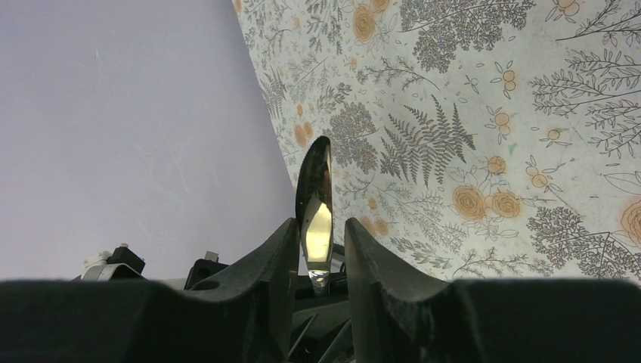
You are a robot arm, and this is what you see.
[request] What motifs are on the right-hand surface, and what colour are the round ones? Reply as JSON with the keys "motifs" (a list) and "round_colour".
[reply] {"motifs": ["flowers", "leaves", "ferns"], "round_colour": "orange"}
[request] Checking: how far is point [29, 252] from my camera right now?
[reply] Point [29, 252] sits 56.6 centimetres from the camera.
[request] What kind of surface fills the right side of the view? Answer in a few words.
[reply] A flat, light-coloured printed surface
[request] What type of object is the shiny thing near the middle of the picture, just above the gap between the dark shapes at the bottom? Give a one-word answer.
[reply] Utensil
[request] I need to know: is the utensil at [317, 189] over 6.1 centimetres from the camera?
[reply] Yep
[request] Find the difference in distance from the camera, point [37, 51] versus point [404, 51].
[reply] The extra depth of point [37, 51] over point [404, 51] is 22.4 centimetres.
